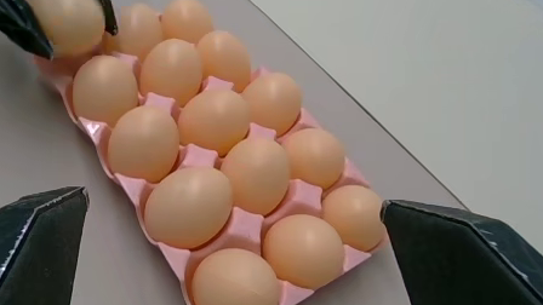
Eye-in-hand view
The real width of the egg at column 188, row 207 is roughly 4.3 centimeters.
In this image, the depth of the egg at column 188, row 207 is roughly 23.3 centimeters.
